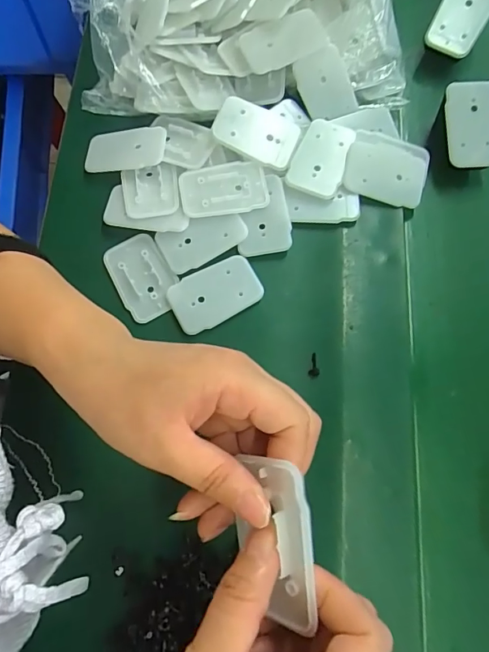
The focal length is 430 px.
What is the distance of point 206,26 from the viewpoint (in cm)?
37.3

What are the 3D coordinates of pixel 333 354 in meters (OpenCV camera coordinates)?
(0.066, 0.021, 0.326)

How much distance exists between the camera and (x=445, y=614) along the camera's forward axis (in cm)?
29.7

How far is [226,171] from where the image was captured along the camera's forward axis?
34.7 cm

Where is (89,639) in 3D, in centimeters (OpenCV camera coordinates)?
(-9.9, 19.9, 27.8)

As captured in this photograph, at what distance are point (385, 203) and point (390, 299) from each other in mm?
81

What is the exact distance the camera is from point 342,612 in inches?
6.63

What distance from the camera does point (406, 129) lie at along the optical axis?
0.38 metres

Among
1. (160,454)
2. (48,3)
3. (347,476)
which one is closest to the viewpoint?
(160,454)

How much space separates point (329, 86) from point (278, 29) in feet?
0.19

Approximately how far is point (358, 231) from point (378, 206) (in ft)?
0.09

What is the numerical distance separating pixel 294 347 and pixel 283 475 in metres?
0.15

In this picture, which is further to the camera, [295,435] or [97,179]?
[97,179]

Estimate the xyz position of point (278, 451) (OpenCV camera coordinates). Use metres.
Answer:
(0.015, 0.054, 0.188)

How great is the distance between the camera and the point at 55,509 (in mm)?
191

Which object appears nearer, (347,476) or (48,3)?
(347,476)

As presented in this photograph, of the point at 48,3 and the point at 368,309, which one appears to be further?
the point at 48,3

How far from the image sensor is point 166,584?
0.928 ft

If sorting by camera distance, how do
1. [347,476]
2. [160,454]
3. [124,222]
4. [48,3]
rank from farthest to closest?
[48,3], [124,222], [347,476], [160,454]

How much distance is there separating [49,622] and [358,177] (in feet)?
1.26

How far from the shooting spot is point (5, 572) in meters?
0.17

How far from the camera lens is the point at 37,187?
645 mm

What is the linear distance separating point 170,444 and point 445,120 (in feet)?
1.09
